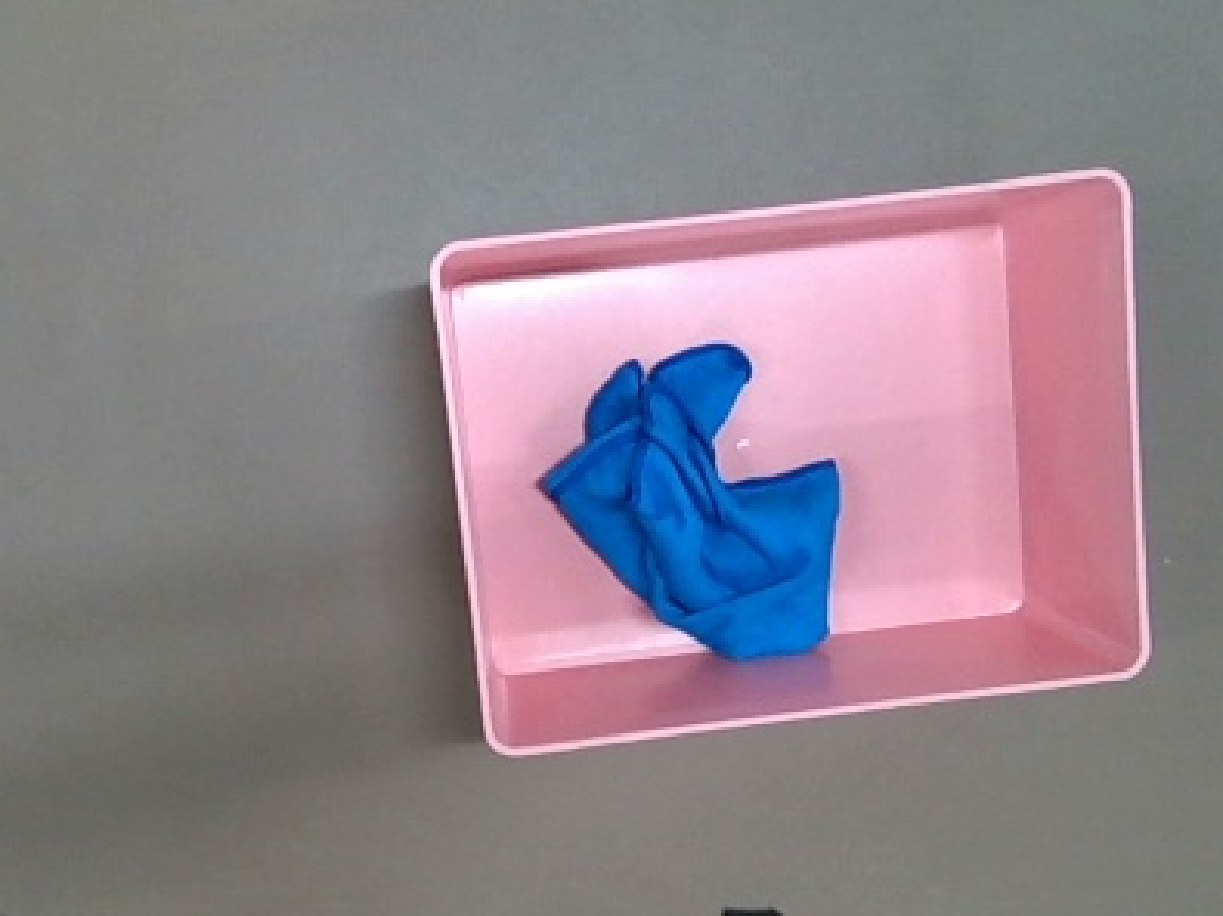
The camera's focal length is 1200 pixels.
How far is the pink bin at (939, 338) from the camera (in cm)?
57.5
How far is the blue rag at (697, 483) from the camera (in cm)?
62.9
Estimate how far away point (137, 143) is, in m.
0.614
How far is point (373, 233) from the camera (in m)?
0.622
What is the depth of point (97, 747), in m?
0.659
